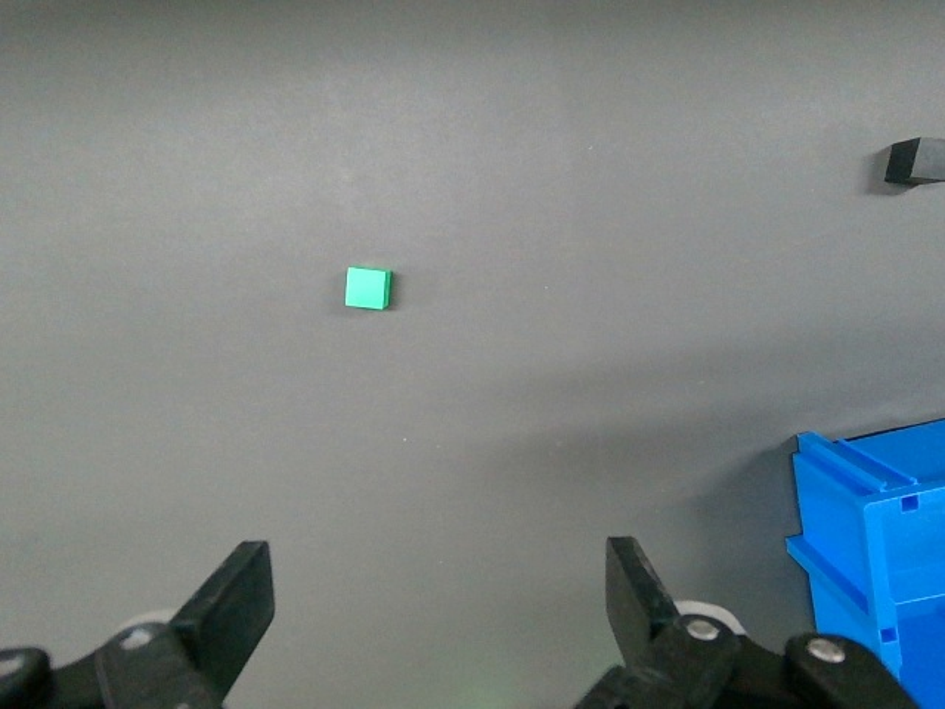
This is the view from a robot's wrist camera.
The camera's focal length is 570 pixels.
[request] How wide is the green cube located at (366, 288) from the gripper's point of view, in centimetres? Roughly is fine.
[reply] approximately 4 centimetres
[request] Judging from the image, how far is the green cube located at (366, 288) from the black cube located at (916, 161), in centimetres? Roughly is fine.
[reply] approximately 51 centimetres
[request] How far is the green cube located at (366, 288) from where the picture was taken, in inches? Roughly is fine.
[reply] approximately 21 inches
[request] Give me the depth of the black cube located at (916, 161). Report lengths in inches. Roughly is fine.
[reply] approximately 20 inches
